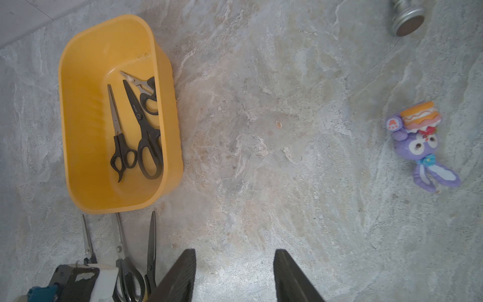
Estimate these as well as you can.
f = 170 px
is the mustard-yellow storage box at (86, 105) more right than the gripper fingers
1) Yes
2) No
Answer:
2) No
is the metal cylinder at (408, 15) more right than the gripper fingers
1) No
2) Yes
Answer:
2) Yes
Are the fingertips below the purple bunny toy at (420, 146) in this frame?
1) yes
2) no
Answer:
1) yes
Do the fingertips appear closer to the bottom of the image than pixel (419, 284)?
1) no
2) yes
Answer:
1) no
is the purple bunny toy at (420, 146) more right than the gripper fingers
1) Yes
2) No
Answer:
1) Yes
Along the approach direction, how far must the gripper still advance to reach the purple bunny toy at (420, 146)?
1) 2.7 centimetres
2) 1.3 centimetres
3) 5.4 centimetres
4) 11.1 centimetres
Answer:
4) 11.1 centimetres
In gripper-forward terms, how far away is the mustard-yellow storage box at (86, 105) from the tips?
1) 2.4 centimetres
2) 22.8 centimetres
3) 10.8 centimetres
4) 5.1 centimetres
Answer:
2) 22.8 centimetres
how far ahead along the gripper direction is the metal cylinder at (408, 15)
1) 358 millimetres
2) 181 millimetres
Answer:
2) 181 millimetres
